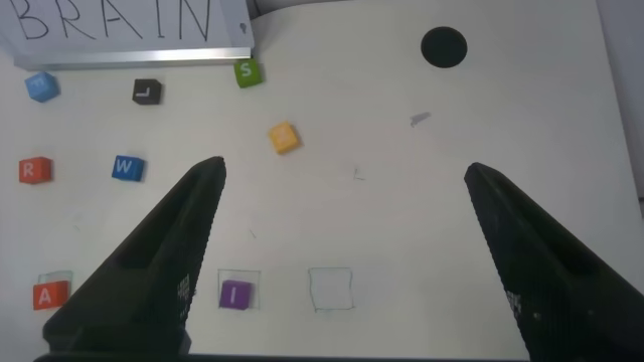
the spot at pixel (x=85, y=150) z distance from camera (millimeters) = 431
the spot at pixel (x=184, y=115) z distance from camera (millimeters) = 429
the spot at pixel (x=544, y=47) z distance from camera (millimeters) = 412
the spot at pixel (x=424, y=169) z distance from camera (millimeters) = 397
